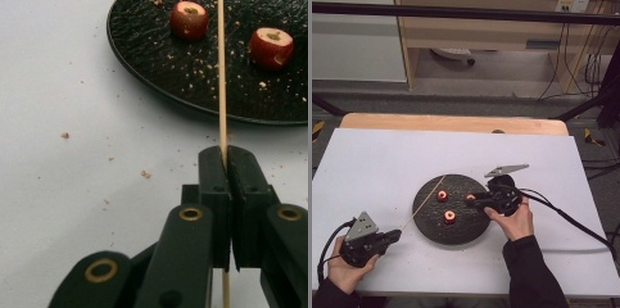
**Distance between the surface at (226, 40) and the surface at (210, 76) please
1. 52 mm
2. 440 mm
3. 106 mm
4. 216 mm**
1.

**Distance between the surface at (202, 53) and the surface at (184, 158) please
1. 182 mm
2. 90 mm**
2.

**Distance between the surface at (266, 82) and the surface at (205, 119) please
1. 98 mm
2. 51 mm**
2.

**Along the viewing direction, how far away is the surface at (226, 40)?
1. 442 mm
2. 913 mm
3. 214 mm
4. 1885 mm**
3.

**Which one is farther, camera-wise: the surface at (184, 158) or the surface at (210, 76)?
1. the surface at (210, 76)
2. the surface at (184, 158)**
1.

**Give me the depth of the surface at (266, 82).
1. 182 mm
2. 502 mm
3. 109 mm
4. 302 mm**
1.

